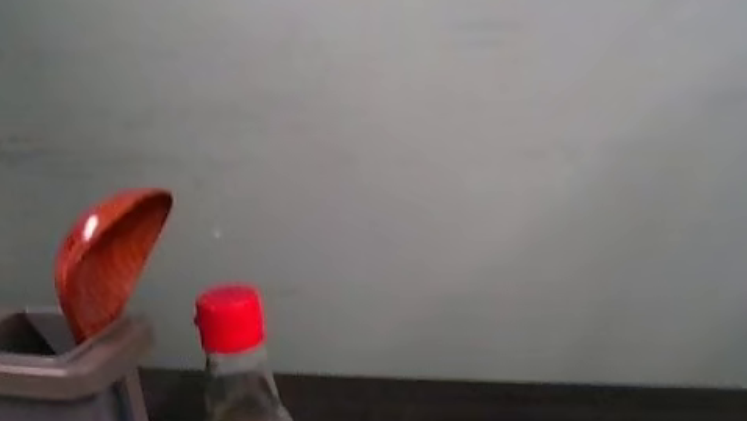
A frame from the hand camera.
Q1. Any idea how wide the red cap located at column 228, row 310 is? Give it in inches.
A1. 1.3 in.

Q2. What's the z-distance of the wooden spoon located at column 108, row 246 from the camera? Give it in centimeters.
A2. 26.7 cm.

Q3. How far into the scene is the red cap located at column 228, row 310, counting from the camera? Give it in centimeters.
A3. 29.2 cm.

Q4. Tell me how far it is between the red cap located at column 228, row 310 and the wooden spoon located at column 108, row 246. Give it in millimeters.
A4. 62 mm.

